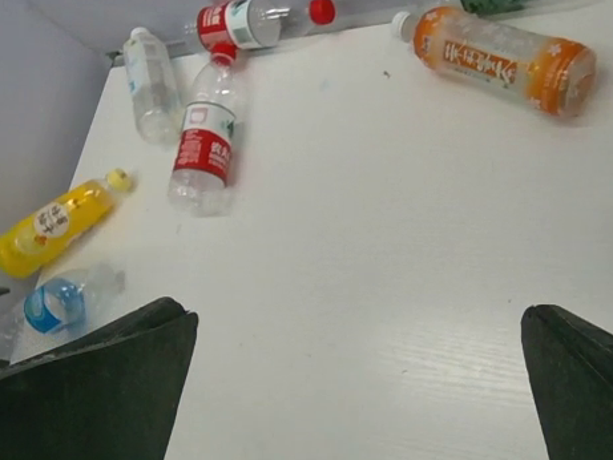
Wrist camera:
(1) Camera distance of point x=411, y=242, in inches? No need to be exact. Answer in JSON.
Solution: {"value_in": 22}
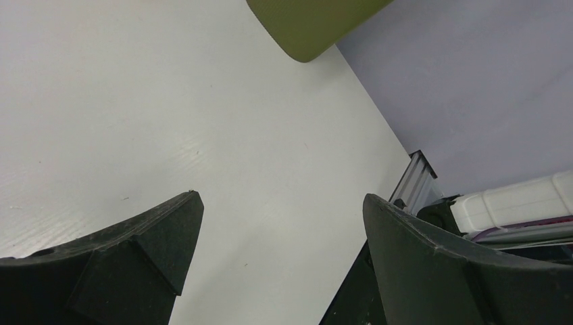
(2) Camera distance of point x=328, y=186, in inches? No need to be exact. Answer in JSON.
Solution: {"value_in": 21}
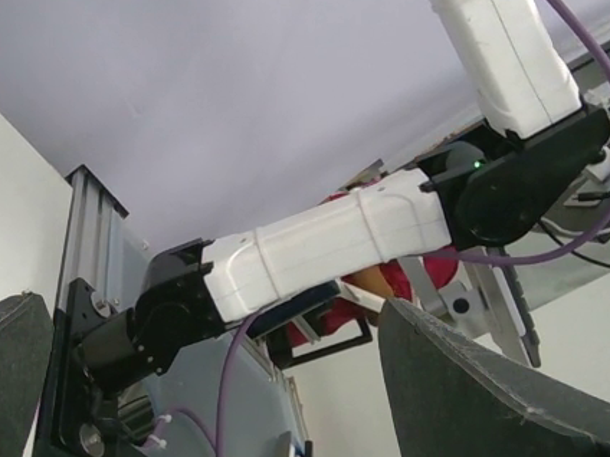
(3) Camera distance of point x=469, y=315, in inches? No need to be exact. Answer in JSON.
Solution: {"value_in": 34}
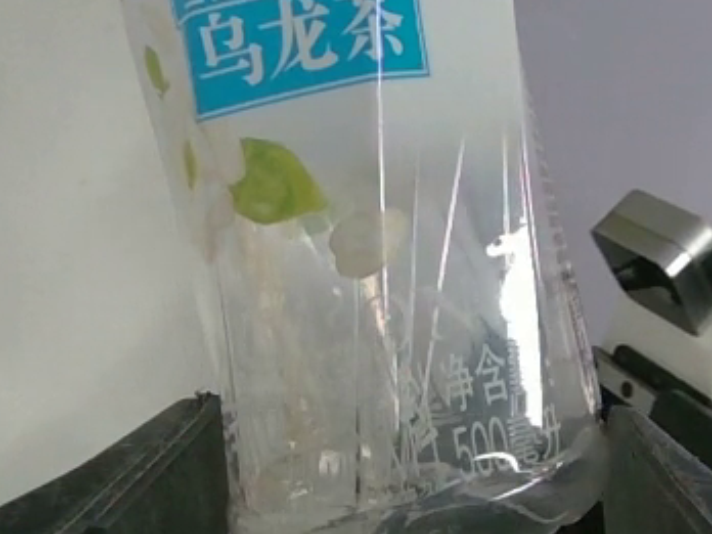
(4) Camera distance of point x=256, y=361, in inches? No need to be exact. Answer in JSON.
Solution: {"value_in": 5}
